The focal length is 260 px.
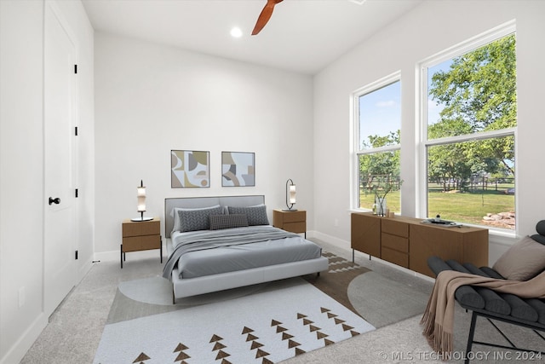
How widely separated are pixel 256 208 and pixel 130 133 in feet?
7.76

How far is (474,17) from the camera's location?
112 inches

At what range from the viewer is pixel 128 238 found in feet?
12.1

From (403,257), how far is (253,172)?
116 inches

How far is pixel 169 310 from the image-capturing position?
8.16 feet

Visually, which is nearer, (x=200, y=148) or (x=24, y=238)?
(x=24, y=238)

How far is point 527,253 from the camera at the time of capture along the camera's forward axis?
80.4 inches

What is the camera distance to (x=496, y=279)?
6.52 ft

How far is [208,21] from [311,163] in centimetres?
320

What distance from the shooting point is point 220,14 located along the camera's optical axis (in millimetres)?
3555

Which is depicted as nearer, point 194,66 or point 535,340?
point 535,340

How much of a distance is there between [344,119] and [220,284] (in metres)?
3.57

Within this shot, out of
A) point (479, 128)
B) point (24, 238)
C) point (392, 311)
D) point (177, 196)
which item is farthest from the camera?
point (177, 196)

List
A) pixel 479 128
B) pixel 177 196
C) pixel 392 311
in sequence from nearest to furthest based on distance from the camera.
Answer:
pixel 392 311 → pixel 479 128 → pixel 177 196

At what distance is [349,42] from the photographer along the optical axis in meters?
4.30

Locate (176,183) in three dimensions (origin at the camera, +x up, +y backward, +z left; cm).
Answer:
(-3, -444, 163)

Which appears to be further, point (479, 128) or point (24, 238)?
point (479, 128)

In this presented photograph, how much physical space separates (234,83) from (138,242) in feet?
10.5

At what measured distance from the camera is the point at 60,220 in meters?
2.60

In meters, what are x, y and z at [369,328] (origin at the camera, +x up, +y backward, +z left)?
(-1.22, -2.17, -0.80)

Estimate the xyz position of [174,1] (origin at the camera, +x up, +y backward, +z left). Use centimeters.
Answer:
(227, -329, 123)

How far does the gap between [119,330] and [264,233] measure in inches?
76.2

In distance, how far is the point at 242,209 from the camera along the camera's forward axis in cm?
438
